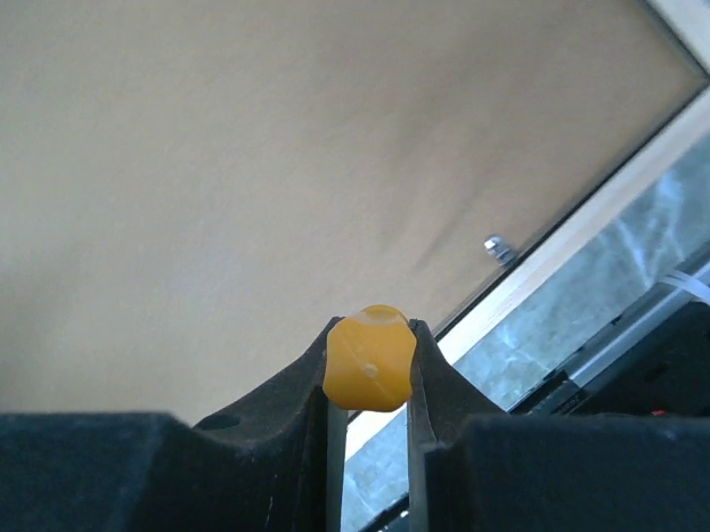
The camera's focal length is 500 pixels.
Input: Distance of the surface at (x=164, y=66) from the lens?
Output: Relative to the camera, the surface at (x=164, y=66) sits at a depth of 22.6 cm.
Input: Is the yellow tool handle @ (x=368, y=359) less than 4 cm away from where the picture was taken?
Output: Nope
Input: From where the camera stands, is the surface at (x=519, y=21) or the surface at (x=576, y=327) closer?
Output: From the camera's viewpoint, the closer of the surface at (x=519, y=21) and the surface at (x=576, y=327) is the surface at (x=519, y=21).
